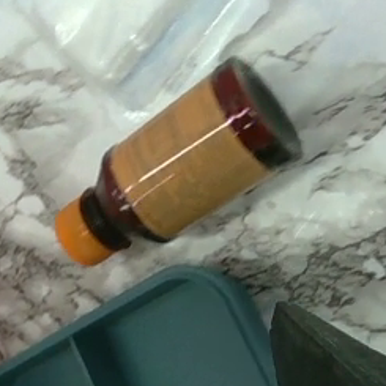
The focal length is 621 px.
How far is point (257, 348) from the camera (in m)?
0.227
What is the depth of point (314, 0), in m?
0.235
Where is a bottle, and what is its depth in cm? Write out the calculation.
Location: (180, 164)
Edges: (138, 128), (200, 217)
Size in the image = √((200 − 138)² + (217 − 128)²) = 108 px
Real size ≈ 4.1 cm
Distance from the camera = focal length × real size ÷ size in the image = 621 × 4.1 ÷ 108 = 23.6 cm
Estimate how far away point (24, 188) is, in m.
0.314
